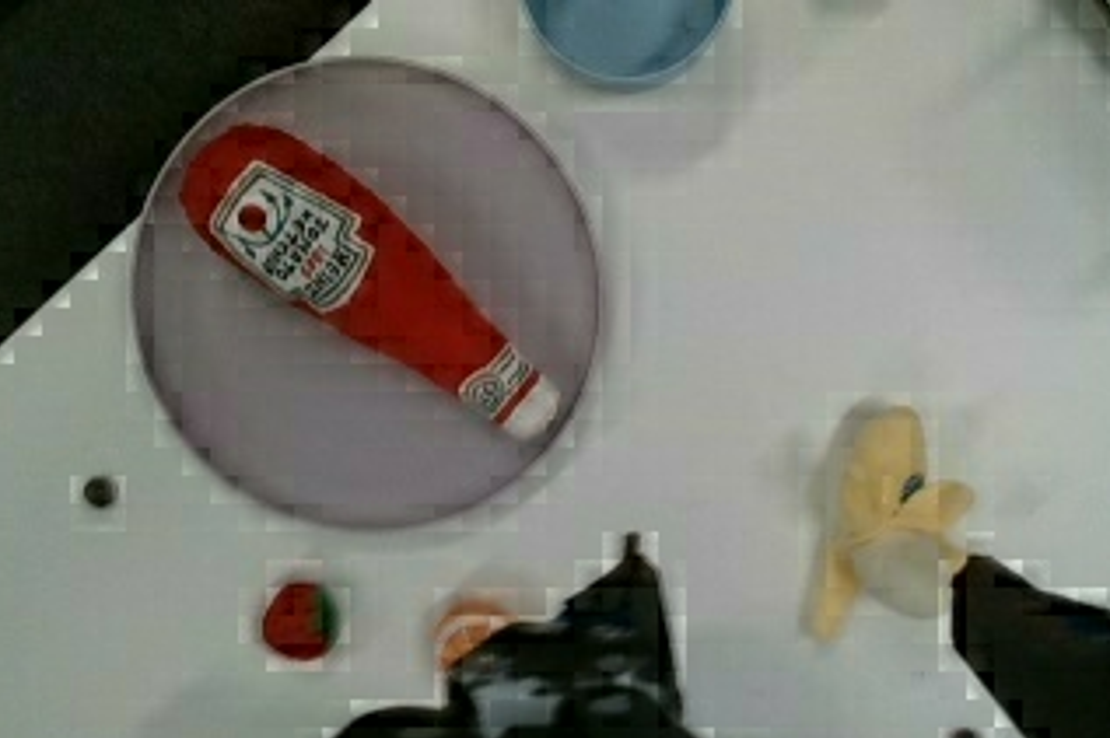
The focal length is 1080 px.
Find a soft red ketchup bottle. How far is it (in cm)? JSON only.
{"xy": [372, 271], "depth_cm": 54.0}
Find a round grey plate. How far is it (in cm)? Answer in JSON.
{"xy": [232, 421], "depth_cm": 58.3}
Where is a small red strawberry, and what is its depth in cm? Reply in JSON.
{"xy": [299, 620], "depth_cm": 57.8}
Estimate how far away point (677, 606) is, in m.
0.594
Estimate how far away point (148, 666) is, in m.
0.581
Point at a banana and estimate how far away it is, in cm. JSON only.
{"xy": [880, 515], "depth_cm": 59.4}
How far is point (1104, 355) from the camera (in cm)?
60.9
